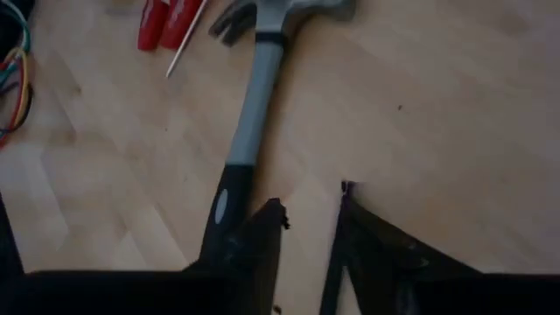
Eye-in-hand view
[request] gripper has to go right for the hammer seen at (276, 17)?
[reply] Nope
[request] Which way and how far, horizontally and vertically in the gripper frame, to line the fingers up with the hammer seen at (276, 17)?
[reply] Left by 14 mm and up by 78 mm
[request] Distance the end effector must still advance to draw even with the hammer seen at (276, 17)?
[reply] Approximately 119 mm
